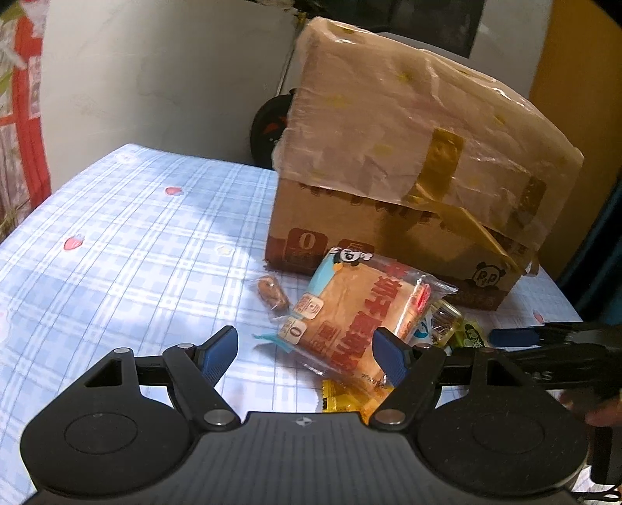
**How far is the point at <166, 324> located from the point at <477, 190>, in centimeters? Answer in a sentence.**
The point at <477, 190> lies at a distance from the point at <166, 324> of about 27.8 cm.

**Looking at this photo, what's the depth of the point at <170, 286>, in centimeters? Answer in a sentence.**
Seen from the camera, the point at <170, 286> lies at a depth of 23.3 cm.

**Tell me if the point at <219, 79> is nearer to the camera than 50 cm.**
no

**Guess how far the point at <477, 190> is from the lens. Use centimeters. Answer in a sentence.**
The range from the camera to the point at <477, 190> is 21.1 cm.

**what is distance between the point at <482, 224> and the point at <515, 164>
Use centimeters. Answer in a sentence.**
The straight-line distance between the point at <482, 224> and the point at <515, 164> is 6.5 cm.

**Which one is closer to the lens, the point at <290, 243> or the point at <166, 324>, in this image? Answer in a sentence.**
Of the point at <290, 243> and the point at <166, 324>, nearest the camera position is the point at <166, 324>.

